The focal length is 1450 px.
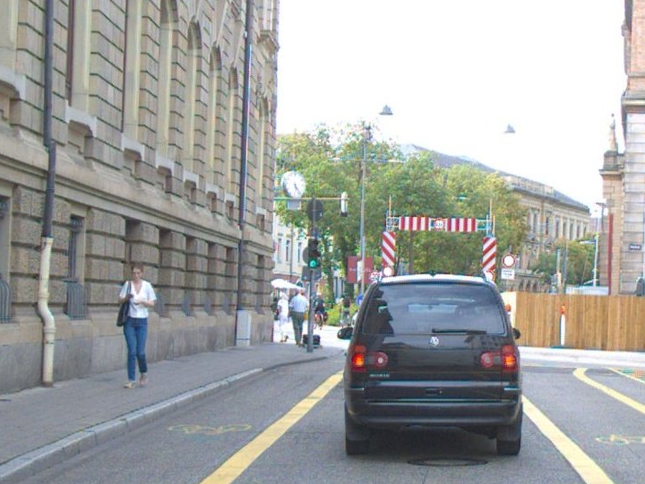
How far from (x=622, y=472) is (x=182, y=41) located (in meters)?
21.2

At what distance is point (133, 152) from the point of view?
90.0ft

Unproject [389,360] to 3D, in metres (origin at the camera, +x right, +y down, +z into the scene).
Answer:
(0.62, 1.06, 13.51)

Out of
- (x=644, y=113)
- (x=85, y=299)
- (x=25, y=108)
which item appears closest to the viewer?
(x=25, y=108)

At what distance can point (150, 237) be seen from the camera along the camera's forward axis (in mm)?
29035

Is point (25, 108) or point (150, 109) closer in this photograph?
point (25, 108)

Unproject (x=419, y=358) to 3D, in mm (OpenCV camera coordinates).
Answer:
(916, 1044, 13536)

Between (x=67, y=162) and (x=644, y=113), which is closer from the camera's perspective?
(x=67, y=162)

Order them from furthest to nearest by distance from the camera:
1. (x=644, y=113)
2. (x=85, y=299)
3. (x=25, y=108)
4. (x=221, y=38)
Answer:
(x=644, y=113)
(x=221, y=38)
(x=85, y=299)
(x=25, y=108)

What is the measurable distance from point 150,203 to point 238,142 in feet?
44.4

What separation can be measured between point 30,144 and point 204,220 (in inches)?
589

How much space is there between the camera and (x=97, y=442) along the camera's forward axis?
15332 mm

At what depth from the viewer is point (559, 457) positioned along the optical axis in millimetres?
14143

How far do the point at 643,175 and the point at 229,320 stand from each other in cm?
2498

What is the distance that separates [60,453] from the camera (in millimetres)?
13843

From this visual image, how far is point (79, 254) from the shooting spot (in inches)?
958

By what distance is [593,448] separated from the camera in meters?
15.3

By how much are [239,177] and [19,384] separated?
23078 mm

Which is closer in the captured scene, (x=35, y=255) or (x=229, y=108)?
(x=35, y=255)

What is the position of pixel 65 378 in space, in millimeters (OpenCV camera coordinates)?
(-3926, 1997, 22387)

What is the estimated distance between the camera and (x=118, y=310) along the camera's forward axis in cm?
2647

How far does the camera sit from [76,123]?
23168mm

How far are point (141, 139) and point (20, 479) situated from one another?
16794mm
